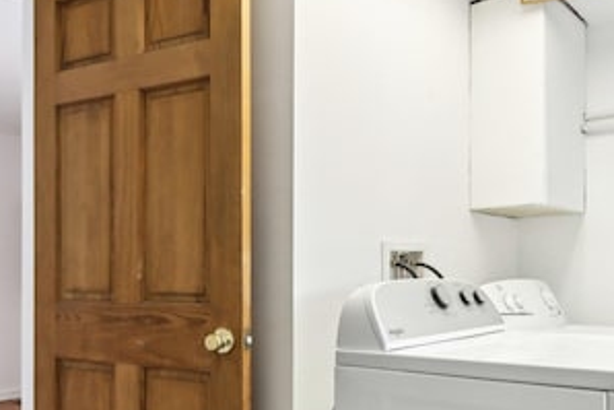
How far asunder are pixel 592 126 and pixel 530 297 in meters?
0.83

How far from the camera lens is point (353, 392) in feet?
4.97

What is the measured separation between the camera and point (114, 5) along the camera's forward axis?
207 cm

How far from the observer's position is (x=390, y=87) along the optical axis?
2.24 meters

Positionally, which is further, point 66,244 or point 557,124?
point 557,124

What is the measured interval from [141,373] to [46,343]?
0.42m

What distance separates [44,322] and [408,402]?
1.27m

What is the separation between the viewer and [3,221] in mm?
5912

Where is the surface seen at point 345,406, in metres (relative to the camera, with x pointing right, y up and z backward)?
(0.09, -0.47, -1.53)

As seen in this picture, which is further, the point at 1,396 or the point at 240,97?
the point at 1,396

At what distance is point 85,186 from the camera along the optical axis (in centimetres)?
209

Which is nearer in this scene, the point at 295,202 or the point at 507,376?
the point at 507,376

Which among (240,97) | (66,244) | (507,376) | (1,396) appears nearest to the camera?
(507,376)

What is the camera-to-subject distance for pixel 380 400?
4.84ft

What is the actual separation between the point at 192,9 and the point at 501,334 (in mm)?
1260

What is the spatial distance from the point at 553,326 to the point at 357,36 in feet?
4.40

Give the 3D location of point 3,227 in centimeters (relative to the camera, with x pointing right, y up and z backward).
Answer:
(-263, -22, -591)

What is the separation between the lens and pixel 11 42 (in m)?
3.82

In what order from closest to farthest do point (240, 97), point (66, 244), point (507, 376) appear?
point (507, 376) < point (240, 97) < point (66, 244)

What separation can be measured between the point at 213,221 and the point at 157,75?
465 mm

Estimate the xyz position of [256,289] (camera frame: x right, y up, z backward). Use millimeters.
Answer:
(-140, -241, -1873)

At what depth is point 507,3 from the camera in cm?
266

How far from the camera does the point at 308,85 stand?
1.89 metres
